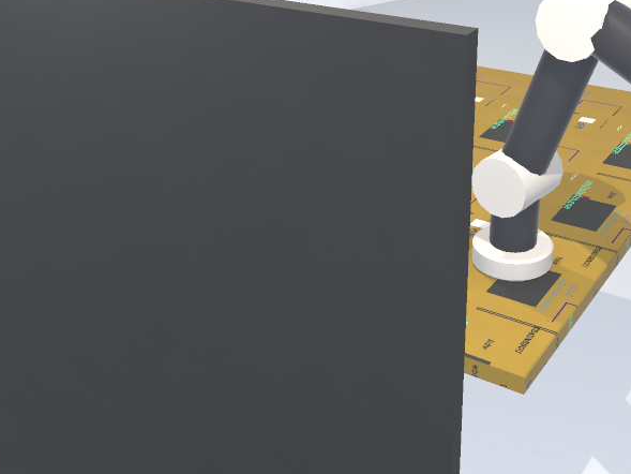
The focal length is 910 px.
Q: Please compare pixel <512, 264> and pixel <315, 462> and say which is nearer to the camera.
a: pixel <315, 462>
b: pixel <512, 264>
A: a
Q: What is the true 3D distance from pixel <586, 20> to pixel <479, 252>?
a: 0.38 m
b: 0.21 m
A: a
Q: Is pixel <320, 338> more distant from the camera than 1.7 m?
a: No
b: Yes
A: a
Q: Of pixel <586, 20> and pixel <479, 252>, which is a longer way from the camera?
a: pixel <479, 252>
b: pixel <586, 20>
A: a
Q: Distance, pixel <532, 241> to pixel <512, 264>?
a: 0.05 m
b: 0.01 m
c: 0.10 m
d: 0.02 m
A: a
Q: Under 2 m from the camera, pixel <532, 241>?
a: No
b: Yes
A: b
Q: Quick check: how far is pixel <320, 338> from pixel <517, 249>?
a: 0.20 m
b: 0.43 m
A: b
